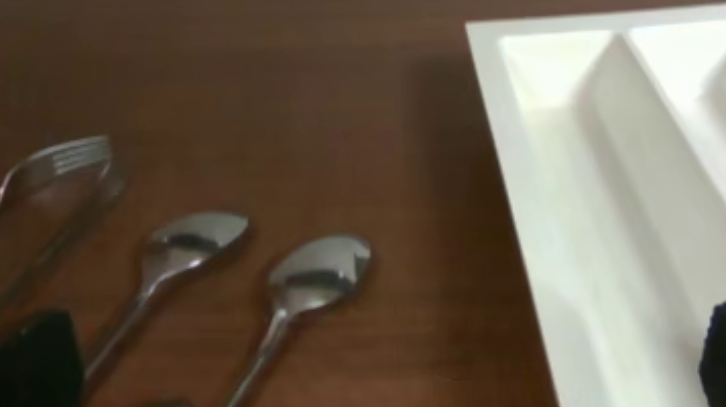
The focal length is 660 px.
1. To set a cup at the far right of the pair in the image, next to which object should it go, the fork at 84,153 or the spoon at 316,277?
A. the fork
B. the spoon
B. the spoon
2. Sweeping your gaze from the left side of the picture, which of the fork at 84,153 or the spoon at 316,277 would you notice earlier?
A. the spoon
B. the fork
B. the fork
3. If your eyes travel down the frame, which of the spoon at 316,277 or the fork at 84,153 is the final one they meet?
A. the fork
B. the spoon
B. the spoon
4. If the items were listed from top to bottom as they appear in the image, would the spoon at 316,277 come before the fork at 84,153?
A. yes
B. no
B. no
